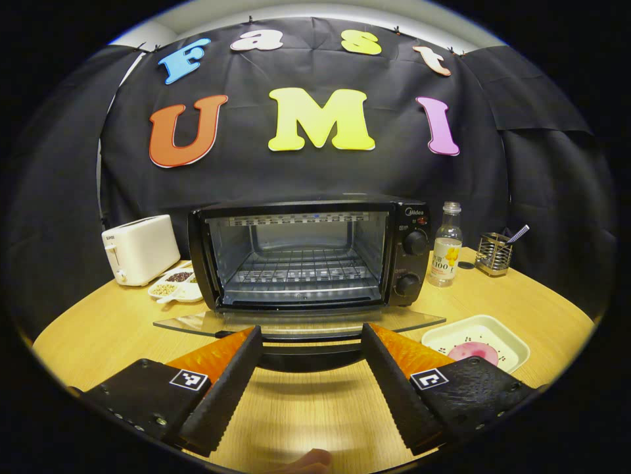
1. Camera distance of the spot at pixel (263, 275) in cm? Reply in plain English.
Seen from the camera, the spot at pixel (263, 275) lies at a depth of 36.6 cm.
2. I need to know if the spot at pixel (325, 243) is closer than 100 cm to the camera. Reply YES or NO.
YES
3. Depth to the spot at pixel (169, 225), please. Report lengths in cm. Reply in plain English.
The z-distance from the camera to the spot at pixel (169, 225) is 50.0 cm.
4. Compute the norm of the vector from the spot at pixel (400, 108) to the spot at pixel (472, 264). Report lengths in cm. Reply in plain English.
The straight-line distance between the spot at pixel (400, 108) and the spot at pixel (472, 264) is 61.9 cm.
5. distance camera the spot at pixel (472, 264)
Report lengths in cm. Reply in plain English.
The distance between the lens and the spot at pixel (472, 264) is 44.1 cm.
6. Distance of the spot at pixel (400, 108) from camera < 100 cm? Reply YES or NO.
YES
7. Can you measure the spot at pixel (422, 126) to the spot at pixel (169, 225) in cm? Reply in plain English.
The distance from the spot at pixel (422, 126) to the spot at pixel (169, 225) is 89.8 cm.
8. Any idea how far the spot at pixel (215, 152) is from the spot at pixel (263, 275) in cm? Reply in plain English.
The spot at pixel (263, 275) lies at a distance from the spot at pixel (215, 152) of about 46.5 cm.
